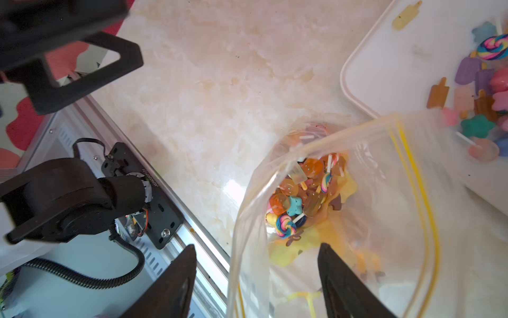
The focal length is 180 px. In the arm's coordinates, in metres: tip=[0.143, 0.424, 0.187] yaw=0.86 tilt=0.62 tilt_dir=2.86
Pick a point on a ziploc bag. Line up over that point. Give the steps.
Ziploc bag: pixel (397, 233)
Where the gripper would land: (284, 210)
Offset right in the image: about 0.132 m
Offset up in the image: about -0.029 m
Image right, in the arm's axes = (cos(yaw), sin(yaw)) = (cos(0.86), sin(0.86)) = (0.652, 0.758)
Image up, in the arm's axes = (-sin(yaw), cos(yaw)) = (-0.758, 0.652)
Move = offset right * image right + offset up * image up = 0.132 * (0.652, 0.758) + (-0.029) * (-0.758, 0.652) = (0.108, 0.081) m
New position = tip + move = (0.143, 0.424) + (0.108, 0.081) = (0.251, 0.505) m
Distance to move = sqrt(0.108^2 + 0.081^2) = 0.135 m
Lined up already (within 0.02 m)? 0.135 >= 0.02, so no
